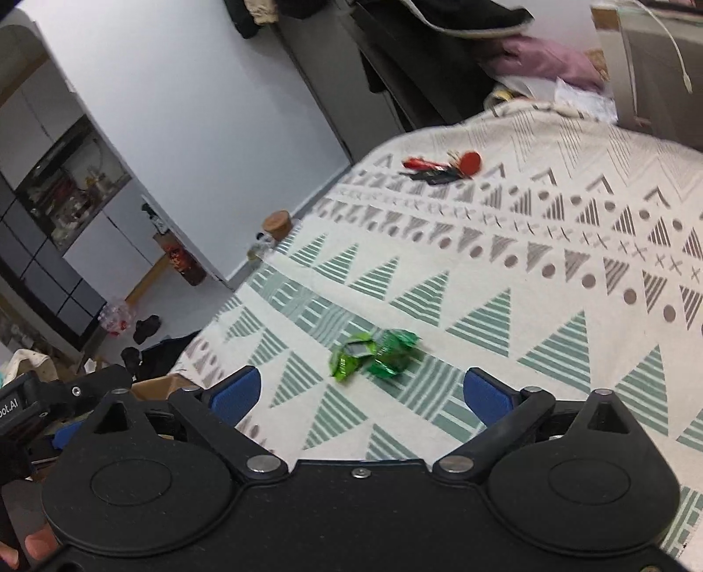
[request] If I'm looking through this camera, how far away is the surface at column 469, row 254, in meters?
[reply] Depth: 0.371 m.
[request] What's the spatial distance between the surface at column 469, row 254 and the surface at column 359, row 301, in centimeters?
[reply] It's about 14.6 cm.
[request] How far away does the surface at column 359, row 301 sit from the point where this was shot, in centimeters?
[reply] 41.2 cm.
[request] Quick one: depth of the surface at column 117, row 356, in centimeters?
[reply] That's 174.2 cm.
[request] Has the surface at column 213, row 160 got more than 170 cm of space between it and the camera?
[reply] no
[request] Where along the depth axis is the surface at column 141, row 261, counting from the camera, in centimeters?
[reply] It's about 217.8 cm away.
